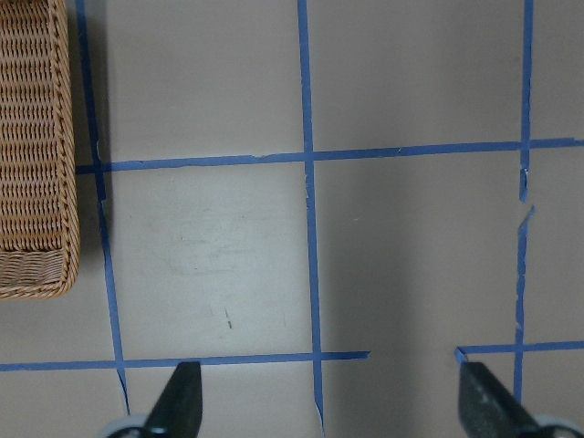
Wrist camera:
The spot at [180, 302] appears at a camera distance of fifty centimetres.
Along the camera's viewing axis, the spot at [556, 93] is forty-six centimetres out.
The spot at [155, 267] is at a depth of fifty centimetres.
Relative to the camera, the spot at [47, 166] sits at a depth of forty-six centimetres.
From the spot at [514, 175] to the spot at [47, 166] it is fifty-two centimetres.
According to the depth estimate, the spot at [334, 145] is forty-seven centimetres from the camera.
